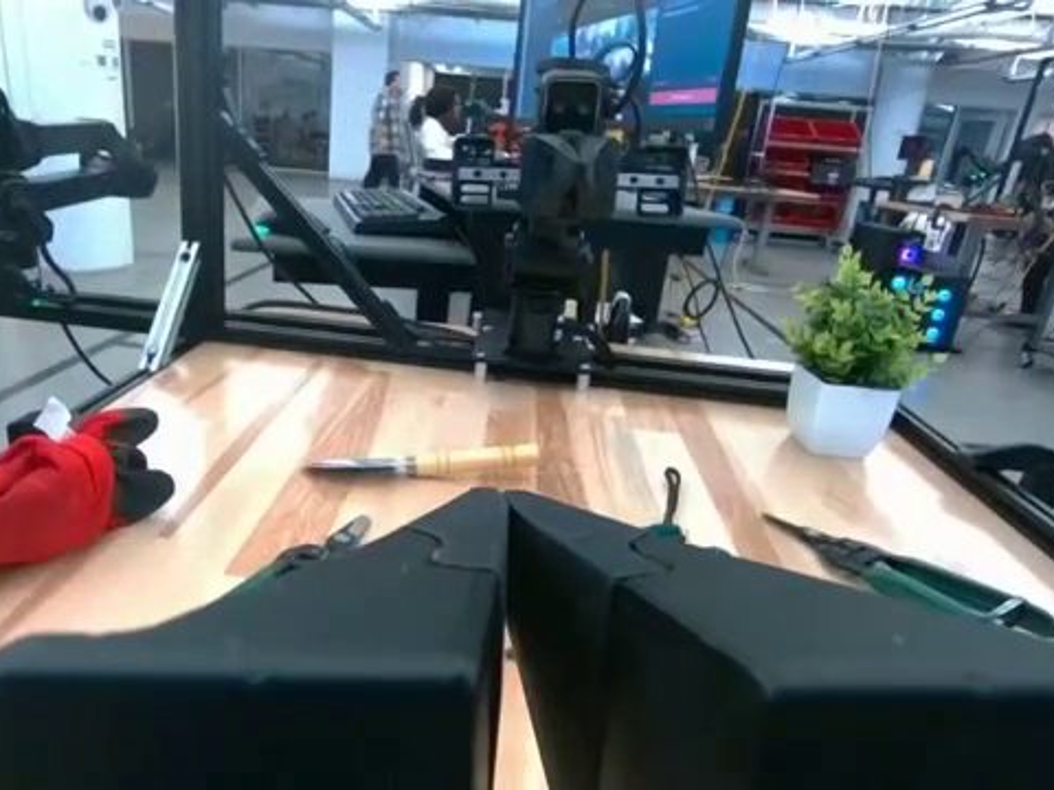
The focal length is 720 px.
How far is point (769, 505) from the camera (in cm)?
52.9
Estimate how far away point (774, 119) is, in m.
4.578
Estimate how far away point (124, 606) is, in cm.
36.6
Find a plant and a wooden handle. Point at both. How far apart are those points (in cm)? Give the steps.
Plant: at (857, 339), depth ≈ 58.1 cm
Wooden handle: at (438, 464), depth ≈ 52.5 cm
Offset in the image plane ≈ 35.7 cm
Depth offset = 58.1 - 52.5 = 5.6 cm
Straight-line distance = sqrt(offset in the image plane^2 + depth offset^2) = sqrt(35.7^2 + 5.6^2) = 36.1 cm
